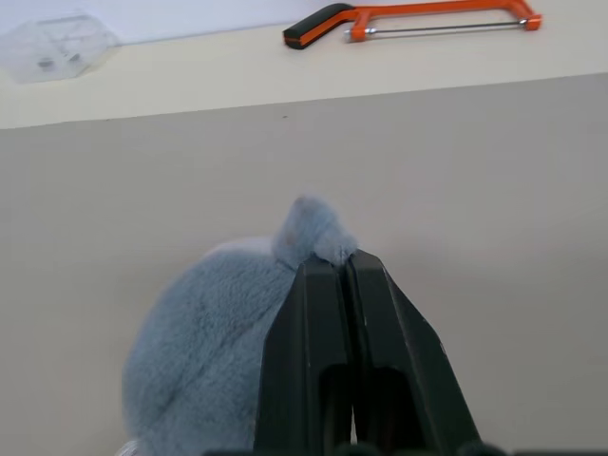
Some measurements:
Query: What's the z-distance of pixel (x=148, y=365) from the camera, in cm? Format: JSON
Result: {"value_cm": 8.8}
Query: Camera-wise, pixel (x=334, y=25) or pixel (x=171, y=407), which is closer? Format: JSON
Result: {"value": "pixel (x=171, y=407)"}
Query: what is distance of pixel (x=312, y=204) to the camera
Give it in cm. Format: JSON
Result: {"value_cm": 9.8}
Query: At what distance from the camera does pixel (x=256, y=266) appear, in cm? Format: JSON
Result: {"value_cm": 9.9}
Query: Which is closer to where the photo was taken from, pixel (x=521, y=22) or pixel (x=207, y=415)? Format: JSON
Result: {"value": "pixel (x=207, y=415)"}
